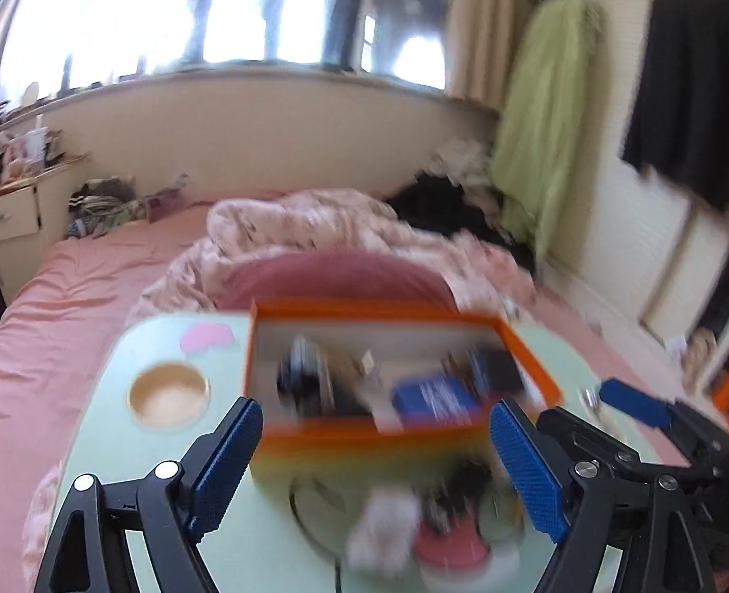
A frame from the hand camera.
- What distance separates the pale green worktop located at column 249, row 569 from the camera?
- around 14.4 cm
